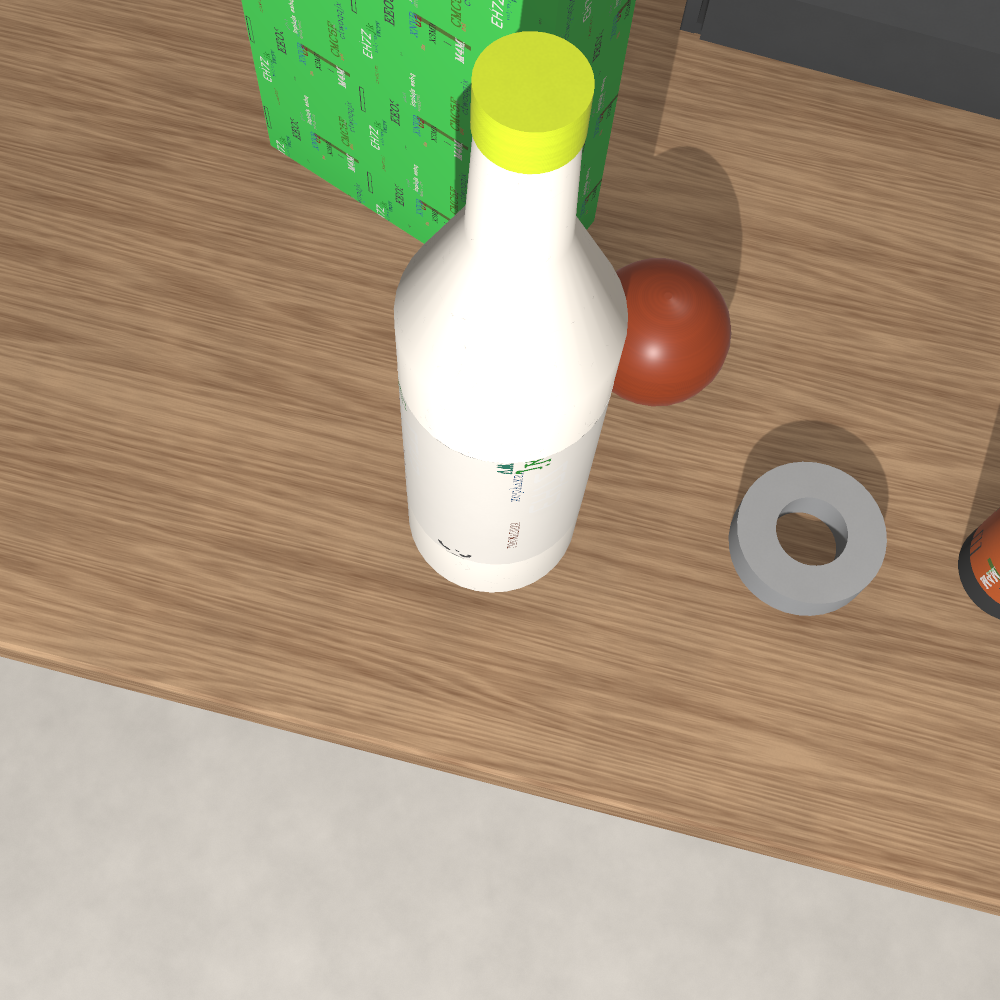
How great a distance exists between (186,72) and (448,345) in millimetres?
360

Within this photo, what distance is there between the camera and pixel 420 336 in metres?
0.412

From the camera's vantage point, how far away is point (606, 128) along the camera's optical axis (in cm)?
58.3

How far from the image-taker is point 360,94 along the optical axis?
1.883 feet

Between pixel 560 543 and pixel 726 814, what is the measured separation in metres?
0.134

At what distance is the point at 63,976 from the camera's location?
1.170 metres

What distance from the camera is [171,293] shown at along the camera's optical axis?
0.637 metres

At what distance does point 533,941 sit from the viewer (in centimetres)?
119.5

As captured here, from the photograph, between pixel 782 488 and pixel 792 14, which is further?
pixel 792 14

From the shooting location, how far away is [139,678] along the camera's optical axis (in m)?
0.570

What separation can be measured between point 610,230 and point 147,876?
813mm

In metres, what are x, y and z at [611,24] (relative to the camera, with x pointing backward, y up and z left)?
(-0.507, 0.182, -0.043)

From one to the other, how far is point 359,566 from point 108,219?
0.719 ft

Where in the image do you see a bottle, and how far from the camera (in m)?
(509,331), 0.391 m

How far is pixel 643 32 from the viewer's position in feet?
2.308

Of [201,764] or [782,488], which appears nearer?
[782,488]

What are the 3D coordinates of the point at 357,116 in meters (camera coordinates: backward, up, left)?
(-0.591, 0.171, 0.063)

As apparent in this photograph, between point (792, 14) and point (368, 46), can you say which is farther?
point (792, 14)
